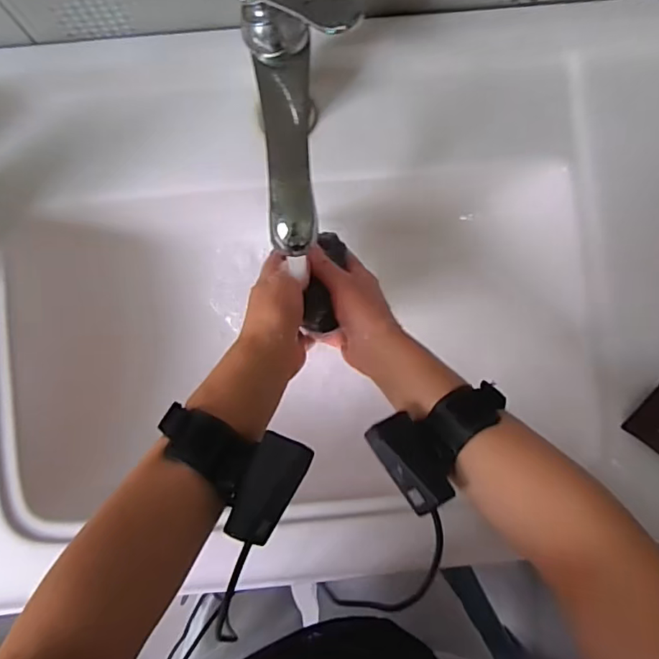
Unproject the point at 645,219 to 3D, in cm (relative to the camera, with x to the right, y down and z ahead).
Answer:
(28.4, -10.0, 48.5)

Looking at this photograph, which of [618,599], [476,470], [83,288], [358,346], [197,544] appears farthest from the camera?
[83,288]

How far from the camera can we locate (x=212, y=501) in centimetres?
34.6

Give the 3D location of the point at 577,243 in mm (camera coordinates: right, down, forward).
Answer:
(228, -80, 497)

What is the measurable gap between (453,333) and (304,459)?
0.30 metres

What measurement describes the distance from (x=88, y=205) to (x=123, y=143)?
7.1 centimetres

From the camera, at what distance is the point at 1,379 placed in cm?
46.6

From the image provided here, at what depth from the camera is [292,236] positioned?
36.4 centimetres

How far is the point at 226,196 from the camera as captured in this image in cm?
58.6

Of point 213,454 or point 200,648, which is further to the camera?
point 200,648

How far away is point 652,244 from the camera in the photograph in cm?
48.3

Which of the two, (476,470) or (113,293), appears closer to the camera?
(476,470)

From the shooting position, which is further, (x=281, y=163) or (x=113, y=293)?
(x=113, y=293)

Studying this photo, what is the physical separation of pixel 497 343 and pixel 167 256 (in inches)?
14.28

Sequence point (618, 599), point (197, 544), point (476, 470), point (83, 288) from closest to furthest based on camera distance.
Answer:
point (618, 599), point (197, 544), point (476, 470), point (83, 288)

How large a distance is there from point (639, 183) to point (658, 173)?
0.02m

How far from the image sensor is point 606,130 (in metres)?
0.49

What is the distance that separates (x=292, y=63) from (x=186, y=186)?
0.25 m

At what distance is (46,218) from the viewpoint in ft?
1.61

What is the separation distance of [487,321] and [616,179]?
0.18 m

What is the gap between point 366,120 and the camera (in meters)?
0.49

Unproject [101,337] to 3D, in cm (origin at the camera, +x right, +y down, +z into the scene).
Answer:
(-22.7, 0.7, 52.9)

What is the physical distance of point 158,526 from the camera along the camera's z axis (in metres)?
0.32
